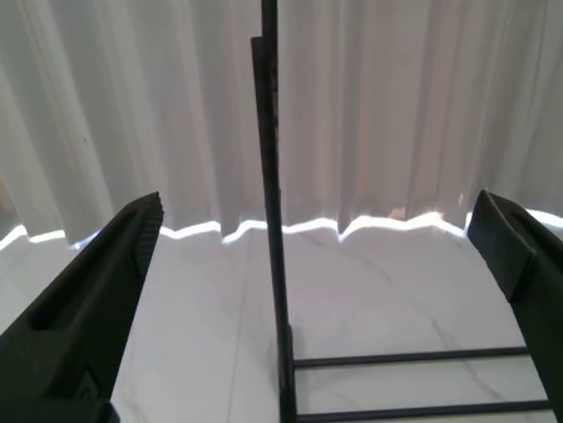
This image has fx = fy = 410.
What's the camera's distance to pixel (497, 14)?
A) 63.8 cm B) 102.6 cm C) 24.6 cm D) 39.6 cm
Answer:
B)
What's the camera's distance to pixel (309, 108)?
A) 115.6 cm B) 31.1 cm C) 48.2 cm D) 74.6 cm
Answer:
A)
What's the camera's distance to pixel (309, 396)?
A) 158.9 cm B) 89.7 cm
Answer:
B)
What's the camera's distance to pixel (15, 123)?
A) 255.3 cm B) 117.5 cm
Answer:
B)
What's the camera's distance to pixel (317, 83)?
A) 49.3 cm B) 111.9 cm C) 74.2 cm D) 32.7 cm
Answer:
B)
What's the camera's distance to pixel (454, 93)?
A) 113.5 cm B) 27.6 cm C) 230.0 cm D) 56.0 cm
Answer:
A)
